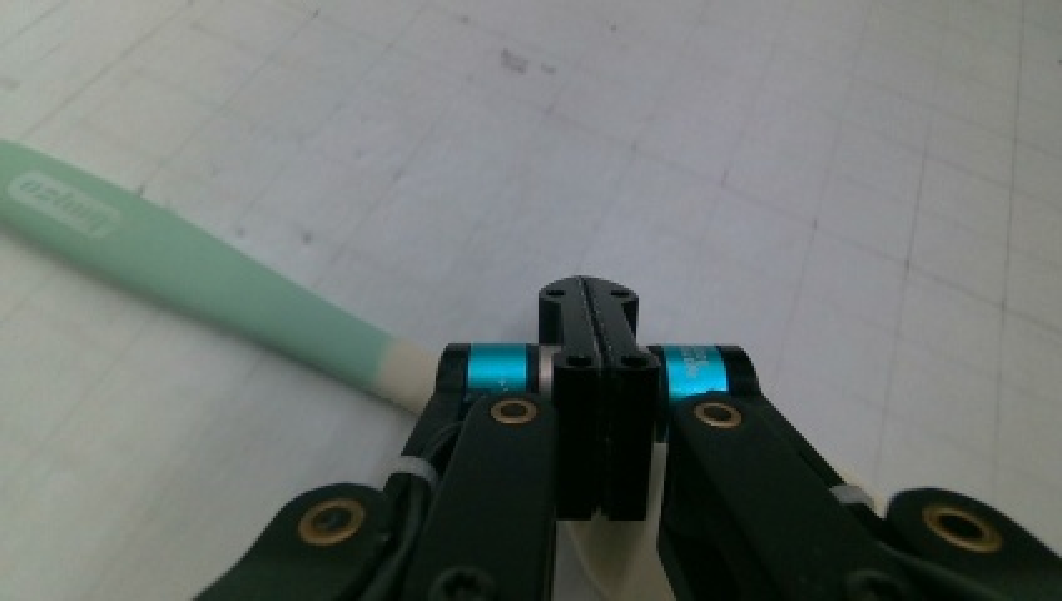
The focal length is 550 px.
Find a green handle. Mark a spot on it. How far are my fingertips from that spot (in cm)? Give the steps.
Where the fingertips would meet: at (577, 336), depth ≈ 11.4 cm
Green handle: at (189, 264), depth ≈ 11.3 cm
Ahead = object depth − fingertip depth = 11.3 − 11.4 = -0.1 cm
Right of the fingertips ≈ -8.1 cm
Down from the fingertips ≈ -1.5 cm
Distance = √(ahead² + right² + down²) = √((-0.1)² + (-8.1)² + (-1.5)²) = 8.2 cm
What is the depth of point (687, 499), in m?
0.064
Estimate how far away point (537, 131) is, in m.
0.138
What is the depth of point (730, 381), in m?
0.076
